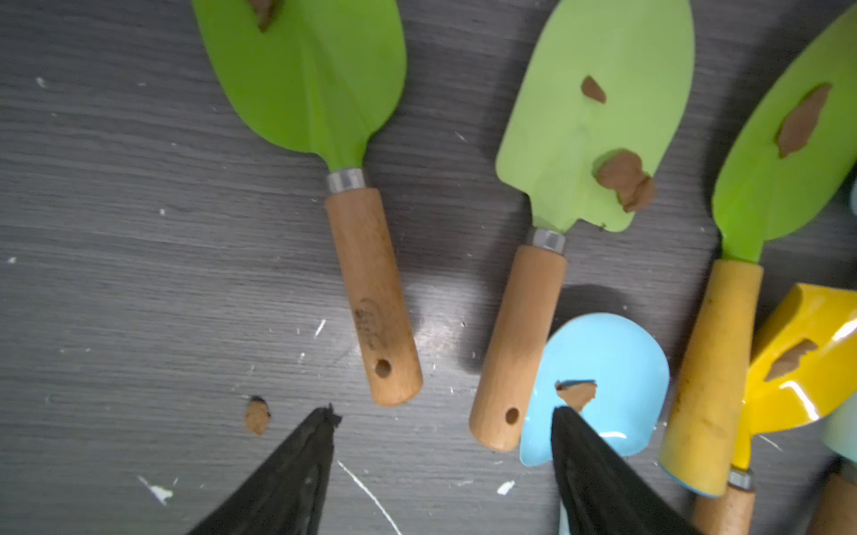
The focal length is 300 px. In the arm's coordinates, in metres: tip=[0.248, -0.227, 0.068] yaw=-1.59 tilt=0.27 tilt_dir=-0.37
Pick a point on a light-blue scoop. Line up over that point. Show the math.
Light-blue scoop: at (602, 350)
Spot straight below the gripper: (426, 343)
Error right in the image ≈ 0.083 m
Error up in the image ≈ 0.000 m
Image right, in the arm's axes = (cos(yaw), sin(yaw)) = (cos(-1.59), sin(-1.59)) = (-0.019, -1.000)
Image up, in the arm's axes = (-sin(yaw), cos(yaw)) = (1.000, -0.019)
Move = error right × image right + error up × image up = 0.083 × (-0.019, -1.000) + 0.000 × (1.000, -0.019) = (-0.002, -0.083) m
New position = tip + move = (0.248, -0.227) + (-0.002, -0.083) = (0.246, -0.310) m
Length of the move = √((-0.002)² + (-0.083)²) = 0.083 m
Lined up to begin with (within 0.02 m)? 0.083 ≥ 0.02, so no
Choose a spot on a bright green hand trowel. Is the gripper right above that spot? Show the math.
Bright green hand trowel: at (310, 76)
Spot straight below the gripper: (426, 343)
Error right in the image ≈ -0.042 m
Error up in the image ≈ 0.107 m
Image right, in the arm's axes = (cos(yaw), sin(yaw)) = (cos(-1.59), sin(-1.59)) = (-0.019, -1.000)
Image up, in the arm's axes = (-sin(yaw), cos(yaw)) = (1.000, -0.019)
Move = error right × image right + error up × image up = -0.042 × (-0.019, -1.000) + 0.107 × (1.000, -0.019) = (0.108, 0.040) m
New position = tip + move = (0.248, -0.227) + (0.108, 0.040) = (0.356, -0.187) m
Length of the move = √(0.108² + 0.040²) = 0.115 m
Lined up (within 0.02 m)? 0.115 ≥ 0.02, so no
